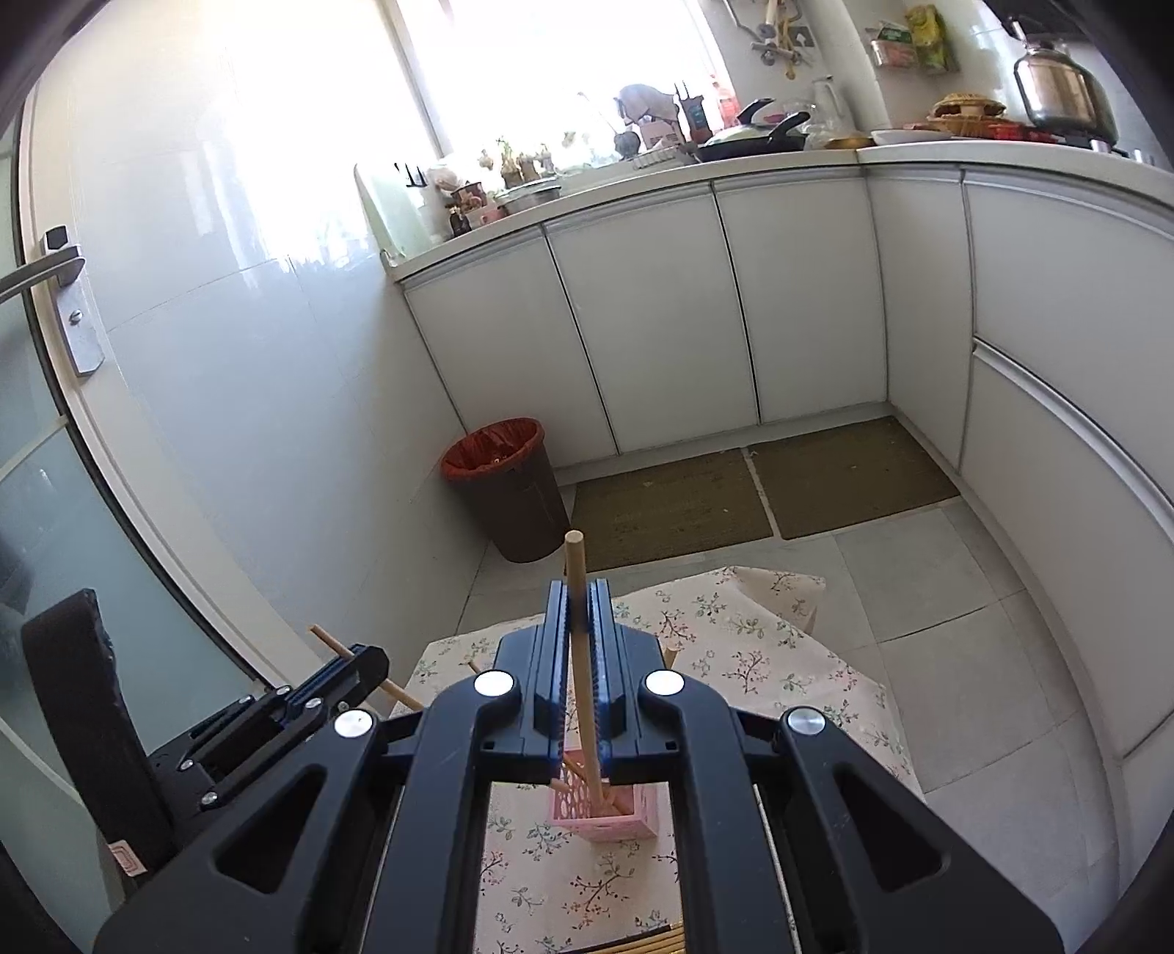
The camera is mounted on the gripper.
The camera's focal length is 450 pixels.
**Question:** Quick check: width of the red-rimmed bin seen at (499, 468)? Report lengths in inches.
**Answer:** 8.7

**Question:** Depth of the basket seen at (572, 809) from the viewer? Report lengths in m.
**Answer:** 0.308

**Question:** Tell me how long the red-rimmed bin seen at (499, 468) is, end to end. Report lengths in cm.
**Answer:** 36.9

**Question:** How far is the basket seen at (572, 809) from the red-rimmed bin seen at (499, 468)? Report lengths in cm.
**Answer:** 74.8

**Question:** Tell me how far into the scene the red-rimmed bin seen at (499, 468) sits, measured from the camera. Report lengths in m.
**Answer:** 0.969

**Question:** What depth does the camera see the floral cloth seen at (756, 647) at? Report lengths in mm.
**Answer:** 471

